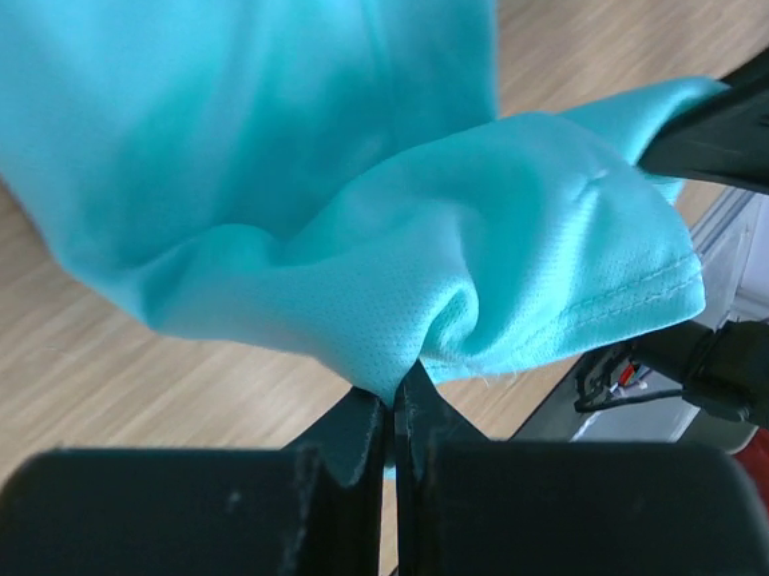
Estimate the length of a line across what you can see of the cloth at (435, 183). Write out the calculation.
True size ≈ 21.6 cm
Endpoints: (7, 183), (678, 183)
Apparent size = 678 - 7 = 671 px
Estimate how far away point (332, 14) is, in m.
0.184
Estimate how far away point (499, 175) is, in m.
0.157
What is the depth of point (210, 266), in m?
0.170
